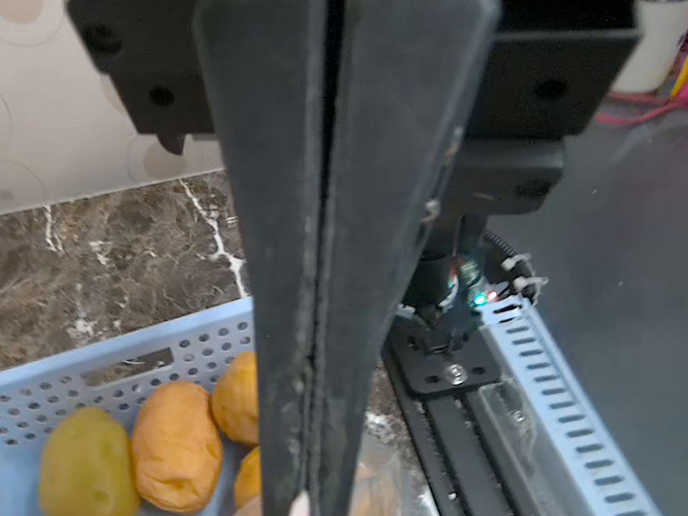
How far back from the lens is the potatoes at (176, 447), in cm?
33.4 cm
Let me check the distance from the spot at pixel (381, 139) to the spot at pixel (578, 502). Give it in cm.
36.4 cm
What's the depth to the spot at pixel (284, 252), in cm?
8.2 cm
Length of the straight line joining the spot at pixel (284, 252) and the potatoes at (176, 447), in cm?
29.6 cm
